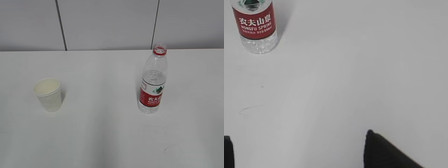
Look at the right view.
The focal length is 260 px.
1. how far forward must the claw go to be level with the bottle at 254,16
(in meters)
About 0.298 m.
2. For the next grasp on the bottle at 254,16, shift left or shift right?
Left, as far as I can tell.
